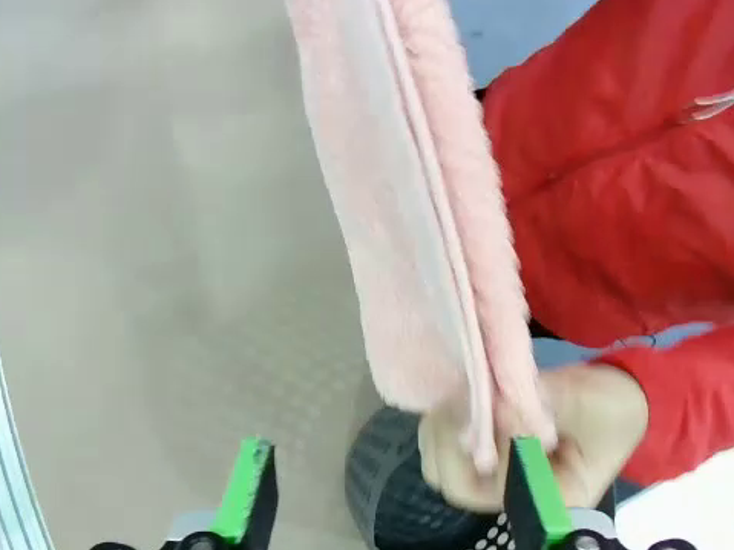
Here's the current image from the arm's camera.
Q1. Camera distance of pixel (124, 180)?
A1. approx. 57.6 centimetres

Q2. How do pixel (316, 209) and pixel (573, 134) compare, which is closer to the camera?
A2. pixel (573, 134)

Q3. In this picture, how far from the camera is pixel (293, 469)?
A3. approx. 58.1 centimetres

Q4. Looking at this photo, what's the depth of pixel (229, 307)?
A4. approx. 58.9 centimetres

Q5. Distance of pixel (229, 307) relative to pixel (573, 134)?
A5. approx. 41.4 centimetres

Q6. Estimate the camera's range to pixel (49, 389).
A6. approx. 52.1 centimetres

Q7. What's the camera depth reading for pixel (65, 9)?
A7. approx. 57.7 centimetres

